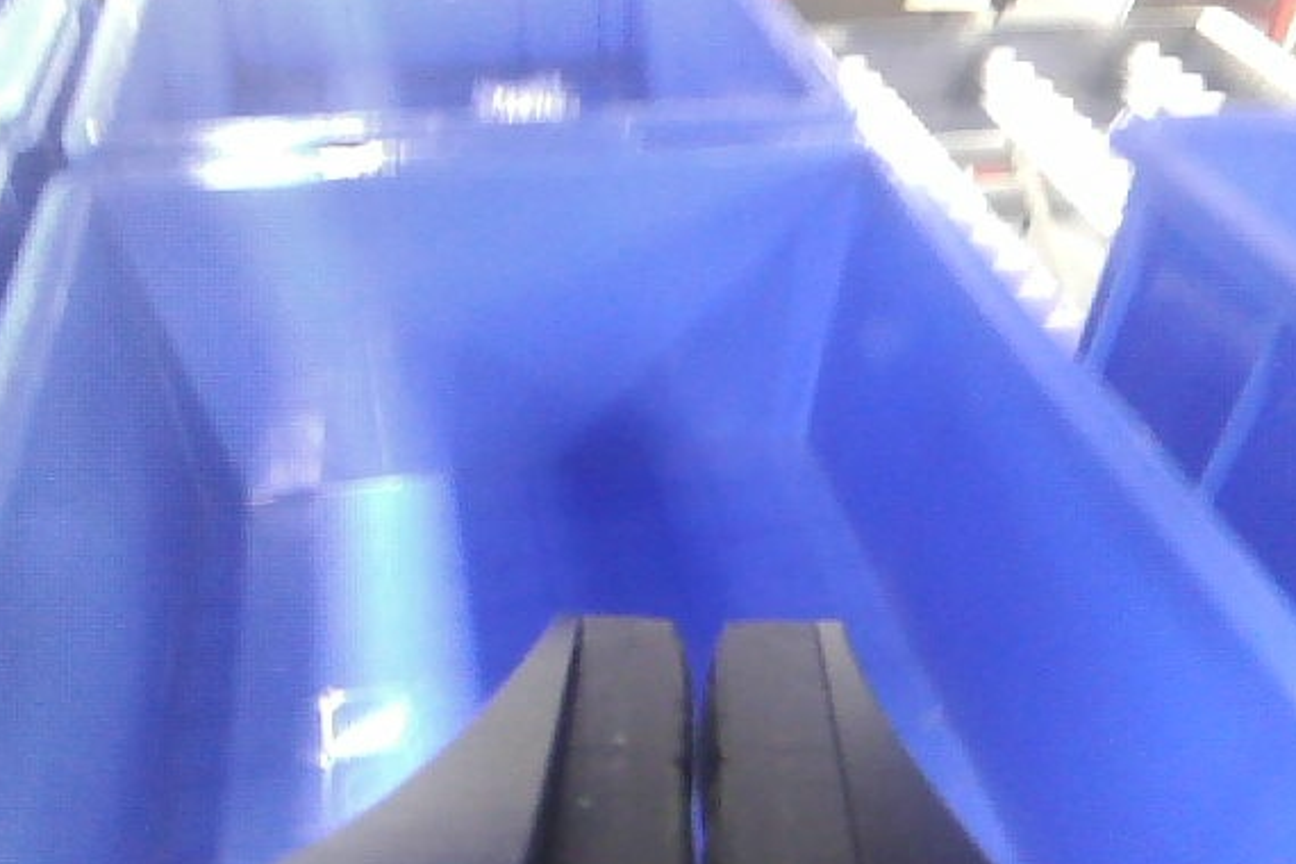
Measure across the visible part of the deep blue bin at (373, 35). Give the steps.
True size ≈ 35.6 cm
Edges: (99, 47), (787, 17)
Size in pixels = √((787 − 99)² + (47 − 17)²) = 689 px
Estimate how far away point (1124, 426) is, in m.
0.36
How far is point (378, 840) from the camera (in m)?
0.08
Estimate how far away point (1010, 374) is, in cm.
40.3
